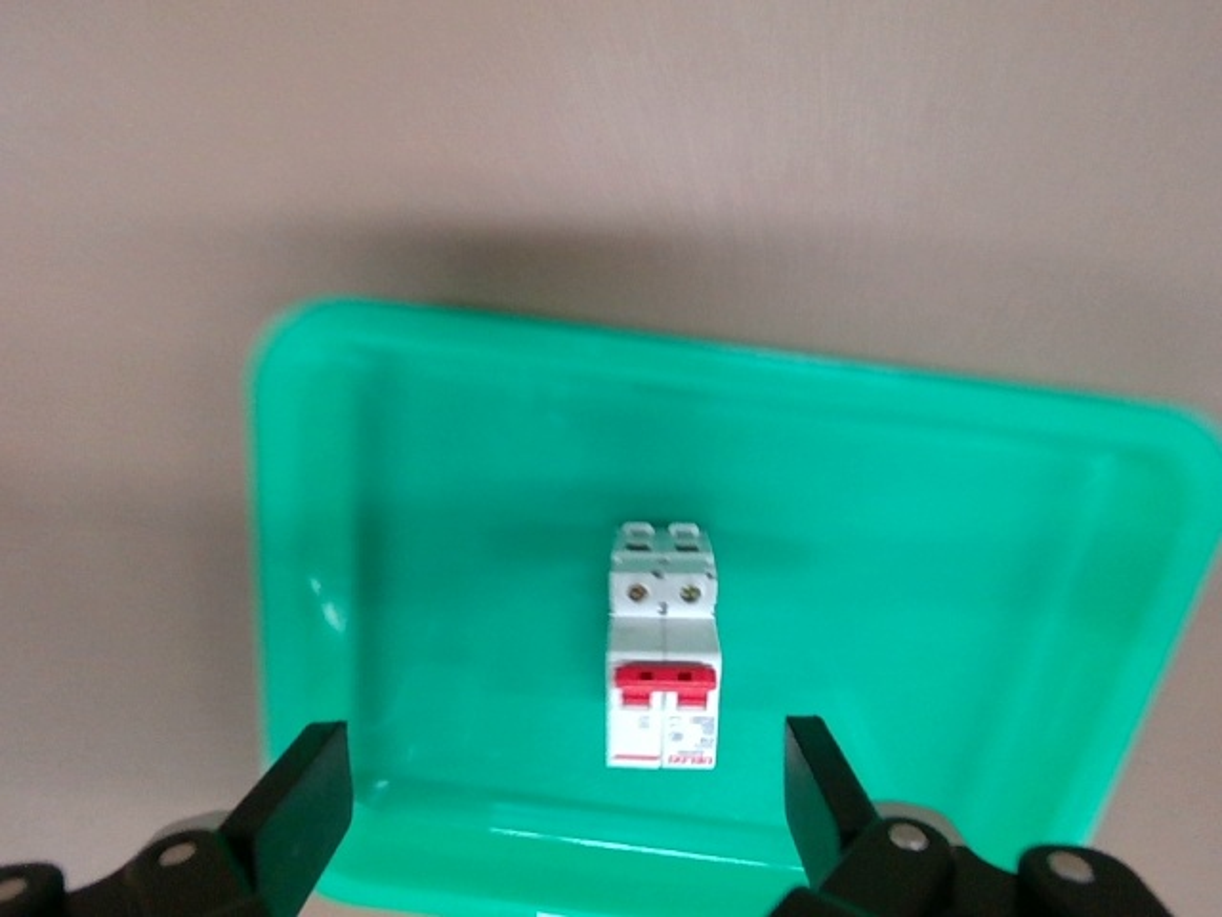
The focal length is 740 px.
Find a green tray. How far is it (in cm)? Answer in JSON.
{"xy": [961, 562], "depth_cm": 28.1}
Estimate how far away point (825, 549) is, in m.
0.282
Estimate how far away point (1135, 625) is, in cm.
25.9
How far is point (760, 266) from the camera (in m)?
0.249
